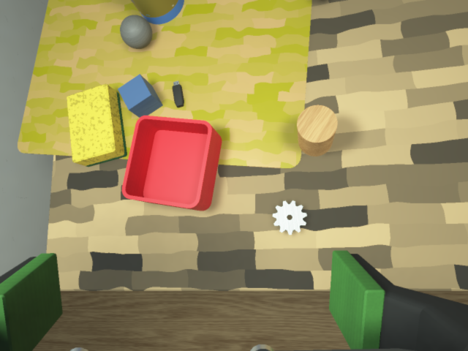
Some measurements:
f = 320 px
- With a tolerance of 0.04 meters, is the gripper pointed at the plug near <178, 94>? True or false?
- False.
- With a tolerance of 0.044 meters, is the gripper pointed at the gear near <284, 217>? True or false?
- False.
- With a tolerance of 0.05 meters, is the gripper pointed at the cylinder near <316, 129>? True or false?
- False.
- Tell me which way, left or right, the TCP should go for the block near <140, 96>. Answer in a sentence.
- With the gripper as reference, the block near <140, 96> sits to the left.
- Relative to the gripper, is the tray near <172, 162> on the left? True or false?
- True.
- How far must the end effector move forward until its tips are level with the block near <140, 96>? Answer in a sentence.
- Looking down the gripper's axis, the fingertips are behind the block near <140, 96> by 30.9 centimeters.
